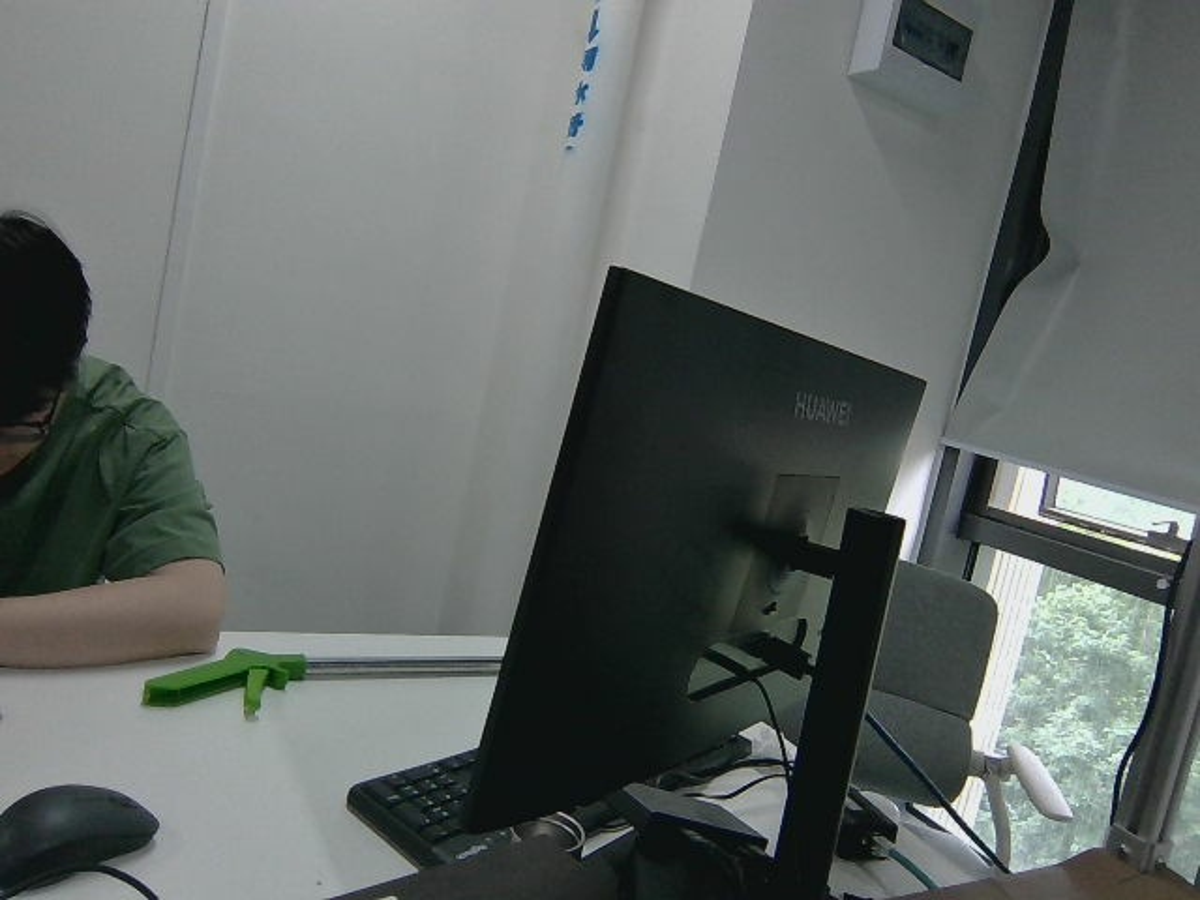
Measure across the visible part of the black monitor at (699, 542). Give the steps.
Real span ≈ 31.4 cm
Endpoints: (625, 782), (769, 323)
Span in the image = √((769 − 625)² + (782 − 323)²) = 481 px
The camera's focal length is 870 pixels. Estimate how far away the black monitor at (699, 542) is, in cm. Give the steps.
Distance = focal length × real span ÷ span in the image = 870 × 31.4 ÷ 481 = 56.8 cm
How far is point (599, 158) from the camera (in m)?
2.048
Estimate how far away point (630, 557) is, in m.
0.499
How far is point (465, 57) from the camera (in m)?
2.220
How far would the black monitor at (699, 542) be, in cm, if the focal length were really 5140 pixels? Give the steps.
Distance = focal length × real span ÷ span in the image = 5140 × 31.4 ÷ 481 = 335.5 cm
